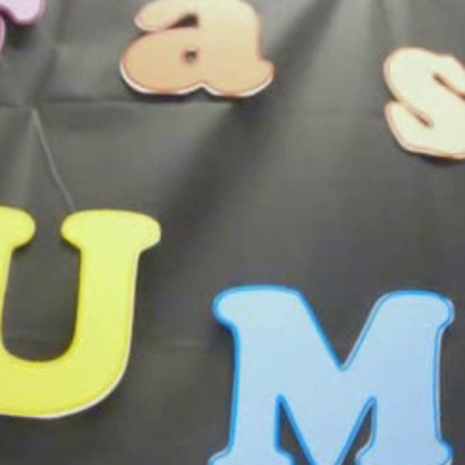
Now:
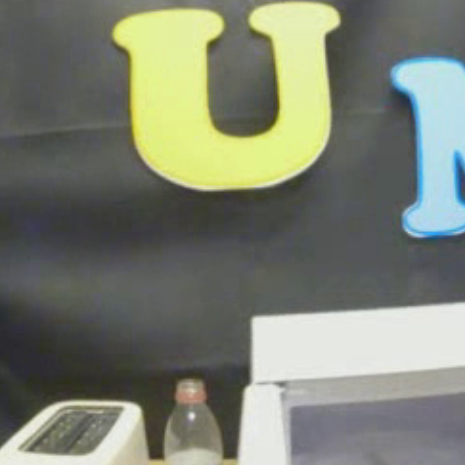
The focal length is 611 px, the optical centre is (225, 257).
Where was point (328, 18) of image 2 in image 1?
[148, 232]
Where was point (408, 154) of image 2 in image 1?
[223, 395]
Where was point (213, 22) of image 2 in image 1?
[24, 225]
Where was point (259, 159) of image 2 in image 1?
[46, 388]
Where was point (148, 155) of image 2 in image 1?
out of view
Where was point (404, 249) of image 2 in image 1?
out of view
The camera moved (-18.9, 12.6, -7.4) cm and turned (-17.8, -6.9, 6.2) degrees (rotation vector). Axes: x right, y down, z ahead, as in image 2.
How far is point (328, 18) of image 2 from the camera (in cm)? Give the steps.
Same point in image 1: (148, 232)
Lens distortion: too large to triangulate
Depth by eye ≈ 91.9 cm
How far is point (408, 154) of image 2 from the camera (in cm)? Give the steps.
Same point in image 1: (223, 395)
Lens distortion: too large to triangulate
Depth by eye ≈ 92.8 cm
